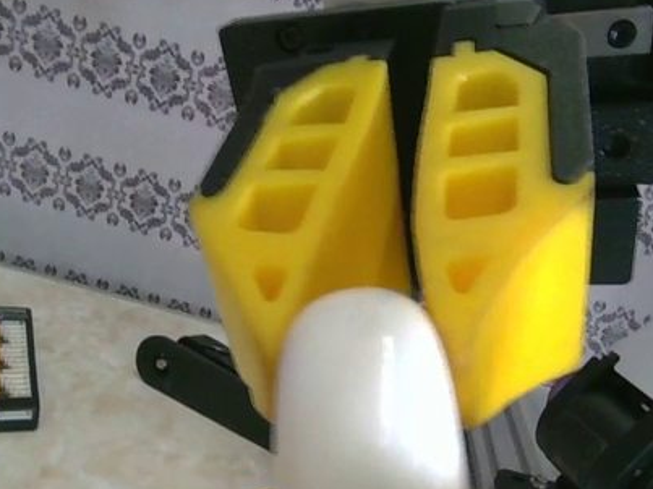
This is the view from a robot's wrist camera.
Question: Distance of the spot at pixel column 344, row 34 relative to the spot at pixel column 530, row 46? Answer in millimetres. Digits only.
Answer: 42

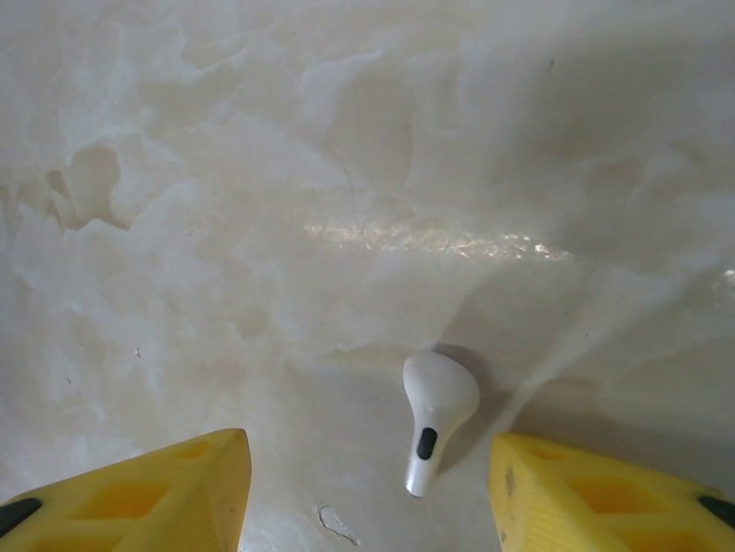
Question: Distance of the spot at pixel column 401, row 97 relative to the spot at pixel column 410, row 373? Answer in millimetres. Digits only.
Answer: 59

